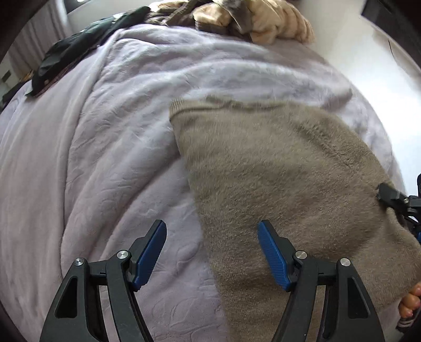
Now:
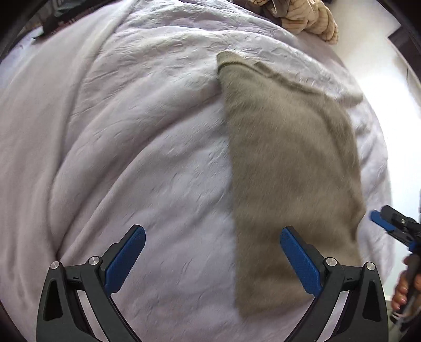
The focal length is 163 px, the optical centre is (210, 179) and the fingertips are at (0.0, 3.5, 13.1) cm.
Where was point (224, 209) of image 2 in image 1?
[204, 259]
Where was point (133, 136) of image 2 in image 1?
[114, 203]
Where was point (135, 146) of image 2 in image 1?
[118, 212]
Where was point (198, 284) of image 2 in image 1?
[187, 324]
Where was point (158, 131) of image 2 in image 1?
[135, 194]
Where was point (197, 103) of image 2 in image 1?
[166, 160]
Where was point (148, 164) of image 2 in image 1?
[130, 227]
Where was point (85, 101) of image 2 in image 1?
[75, 169]
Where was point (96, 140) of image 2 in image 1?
[87, 208]
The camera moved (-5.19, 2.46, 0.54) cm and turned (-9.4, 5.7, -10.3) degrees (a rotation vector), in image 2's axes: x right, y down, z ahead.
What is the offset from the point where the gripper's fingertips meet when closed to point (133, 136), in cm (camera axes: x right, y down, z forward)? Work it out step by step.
Match in image 1: (114, 203)
Lens distortion: too large to triangulate
Depth ≈ 15.7 cm
Right of the camera ≈ -8.3 cm
Down from the camera ≈ -4.7 cm
From the fingertips = (right, down, depth) - fingertips = (-8.3, -4.7, 15.7) - (0.0, 3.5, 13.1) = (-8.3, -8.2, 2.6) cm
Would the fingertips close on that exact spot? no
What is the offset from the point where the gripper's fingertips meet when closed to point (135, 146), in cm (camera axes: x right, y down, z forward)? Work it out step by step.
Match in image 1: (118, 212)
Lens distortion: too large to triangulate
Depth ≈ 15.8 cm
Right of the camera ≈ -8.0 cm
Down from the camera ≈ -3.5 cm
From the fingertips = (right, down, depth) - fingertips = (-8.0, -3.5, 15.8) - (0.0, 3.5, 13.1) = (-8.0, -7.0, 2.7) cm
Would the fingertips close on that exact spot? no
